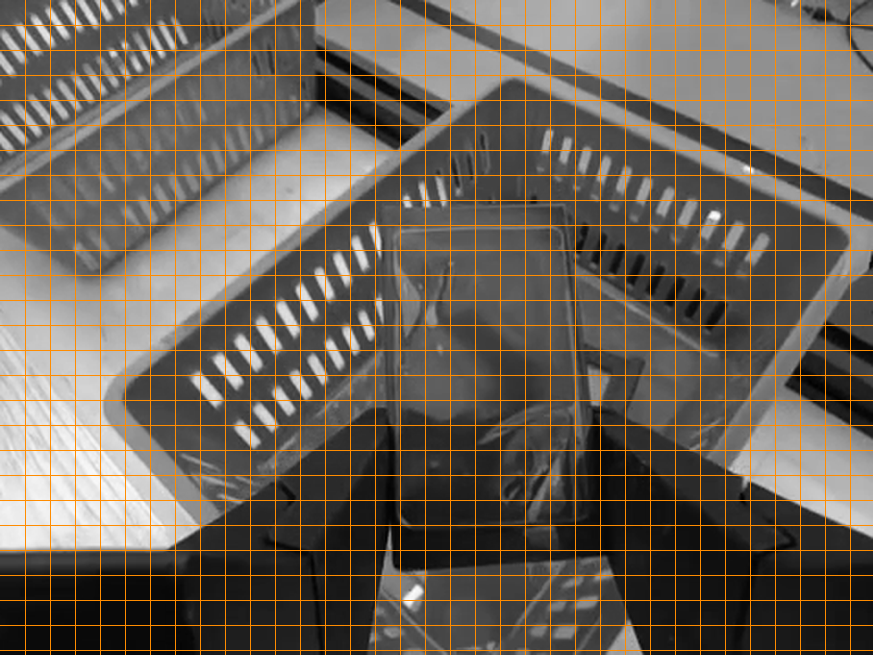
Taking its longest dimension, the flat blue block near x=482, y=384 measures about 5.8 cm.
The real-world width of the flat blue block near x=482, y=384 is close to 3.3 cm.
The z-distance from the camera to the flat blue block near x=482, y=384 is 9.4 cm.
